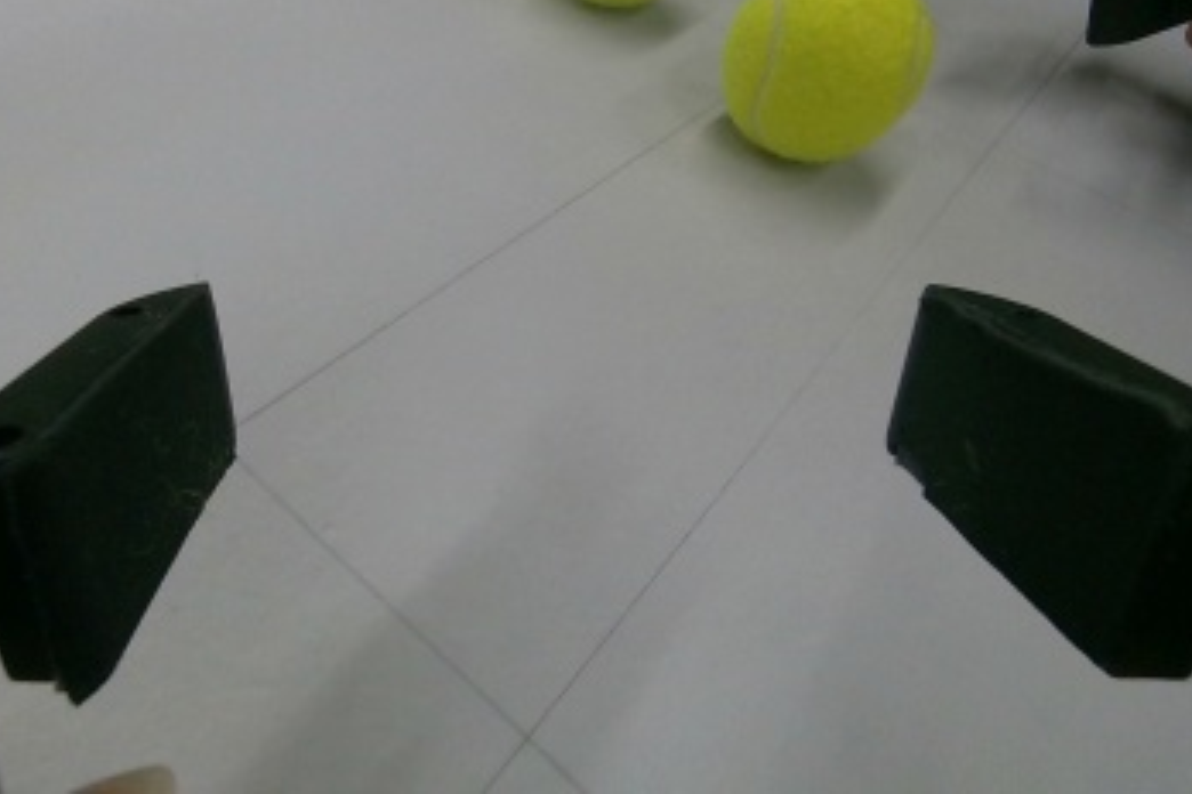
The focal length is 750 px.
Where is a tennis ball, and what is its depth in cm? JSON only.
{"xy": [830, 42], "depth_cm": 22.6}
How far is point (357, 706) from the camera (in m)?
0.136
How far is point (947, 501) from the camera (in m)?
0.085
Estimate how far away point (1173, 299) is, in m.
0.254
